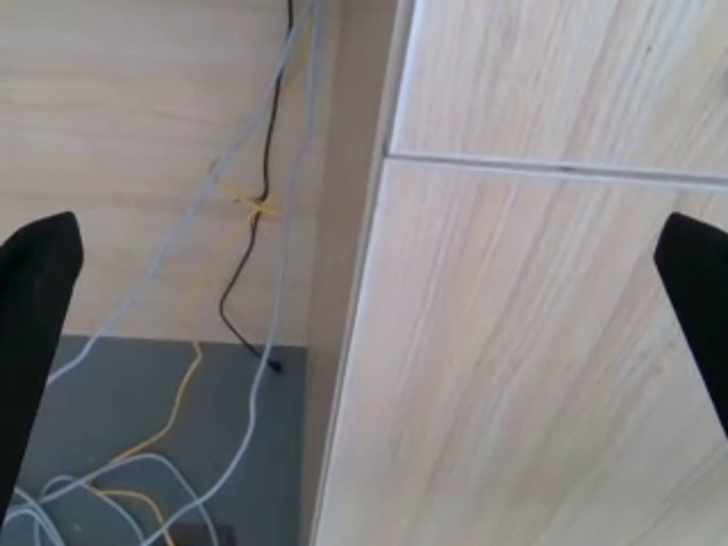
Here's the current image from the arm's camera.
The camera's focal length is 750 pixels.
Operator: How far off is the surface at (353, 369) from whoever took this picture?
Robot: Approx. 50.7 centimetres
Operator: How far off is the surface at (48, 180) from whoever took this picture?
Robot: Approx. 98.9 centimetres
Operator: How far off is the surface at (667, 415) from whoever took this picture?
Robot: Approx. 54.2 centimetres
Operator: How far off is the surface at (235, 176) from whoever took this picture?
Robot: Approx. 98.5 centimetres
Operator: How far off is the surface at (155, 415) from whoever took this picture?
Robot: Approx. 112.2 centimetres
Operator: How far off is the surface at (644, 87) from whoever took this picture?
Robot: Approx. 35.4 centimetres
